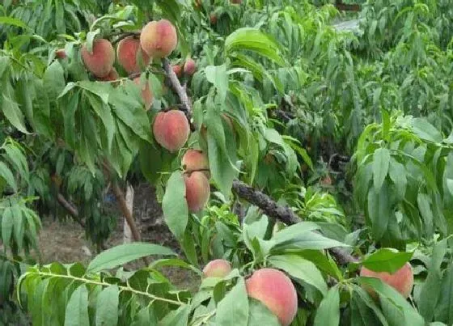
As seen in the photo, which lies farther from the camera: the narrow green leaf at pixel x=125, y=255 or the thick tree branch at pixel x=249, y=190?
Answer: The thick tree branch.
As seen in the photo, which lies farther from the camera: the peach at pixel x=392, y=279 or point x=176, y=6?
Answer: Point x=176, y=6.
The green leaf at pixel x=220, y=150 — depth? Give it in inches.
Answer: About 65.8 in.
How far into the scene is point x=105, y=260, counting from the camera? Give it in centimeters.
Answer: About 148.0 cm.
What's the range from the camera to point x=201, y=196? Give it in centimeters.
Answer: About 168.5 cm.
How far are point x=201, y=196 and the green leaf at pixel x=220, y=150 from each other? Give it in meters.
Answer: About 0.076 m.
